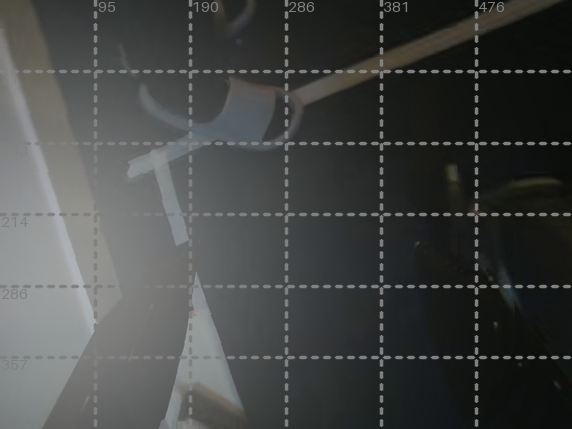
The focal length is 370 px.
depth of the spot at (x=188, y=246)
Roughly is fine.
~87 millimeters
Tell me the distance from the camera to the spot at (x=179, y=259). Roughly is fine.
~79 millimeters
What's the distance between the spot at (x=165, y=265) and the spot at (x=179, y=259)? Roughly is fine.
~3 millimeters
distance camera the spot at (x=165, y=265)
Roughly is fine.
~79 millimeters
